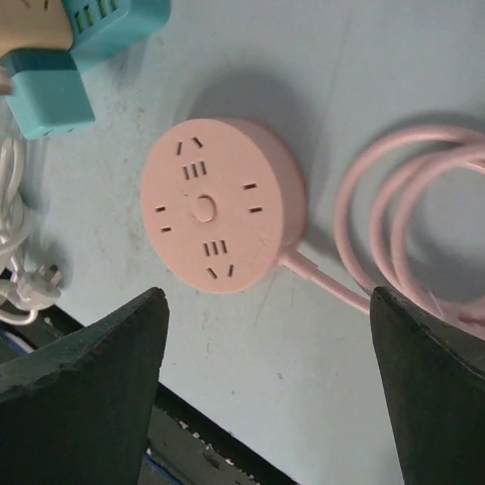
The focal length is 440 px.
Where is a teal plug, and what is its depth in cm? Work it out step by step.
Position in the image: (50, 103)
Edge pixels: (9, 103), (80, 78)
Size in pixels = sqrt((80 - 9)**2 + (103 - 78)**2) = 75 px
True size ~ 4.3 cm
Distance from the camera = focal length * true size / size in pixels = 440 * 4.3 / 75 = 25.2 cm
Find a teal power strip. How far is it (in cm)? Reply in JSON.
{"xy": [112, 22], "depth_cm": 24.7}
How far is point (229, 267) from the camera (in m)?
0.248
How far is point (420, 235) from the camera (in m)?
0.221
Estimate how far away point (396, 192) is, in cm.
22.3
